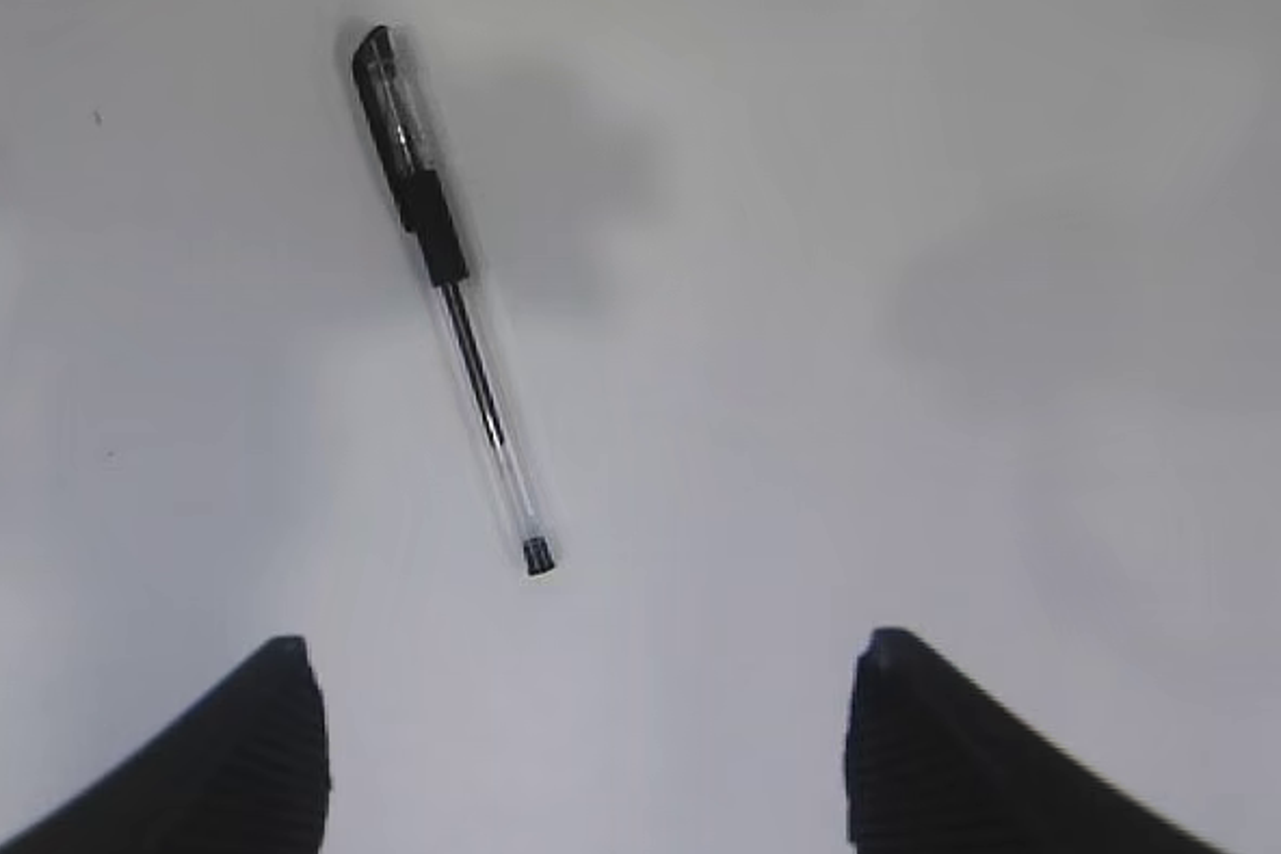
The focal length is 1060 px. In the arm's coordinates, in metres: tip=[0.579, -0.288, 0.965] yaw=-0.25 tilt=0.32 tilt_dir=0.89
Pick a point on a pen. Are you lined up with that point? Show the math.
Pen: pixel (455, 295)
Where the gripper would land: (481, 449)
Error right in the picture ≈ -0.007 m
Error up in the picture ≈ 0.043 m
Picture right, in the arm's axes = (cos(yaw), sin(yaw)) = (cos(-0.25), sin(-0.25)) = (0.969, -0.247)
Picture up, in the arm's axes = (-sin(yaw), cos(yaw)) = (0.247, 0.969)
Move = error right × picture right + error up × picture up = -0.007 × (0.969, -0.247) + 0.043 × (0.247, 0.969) = (0.004, 0.043) m
Goal = tip + move = (0.579, -0.288) + (0.004, 0.043) = (0.583, -0.245) m
Distance to move = √(0.004² + 0.043²) = 0.043 m
Lined up (within 0.02 m)? 0.043 ≥ 0.02, so no
